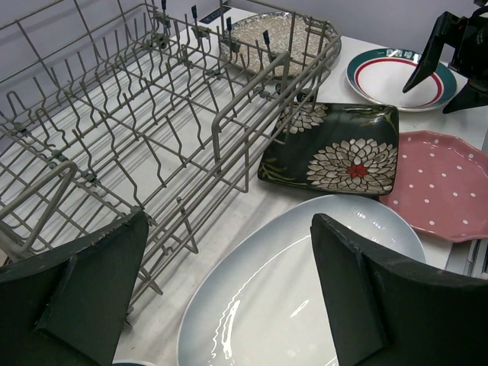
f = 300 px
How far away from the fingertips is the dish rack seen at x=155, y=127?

43.3 centimeters.

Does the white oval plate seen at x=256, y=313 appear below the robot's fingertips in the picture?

Yes.

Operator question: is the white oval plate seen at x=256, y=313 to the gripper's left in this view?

No.

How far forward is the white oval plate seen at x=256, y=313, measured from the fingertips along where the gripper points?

2.4 centimeters.

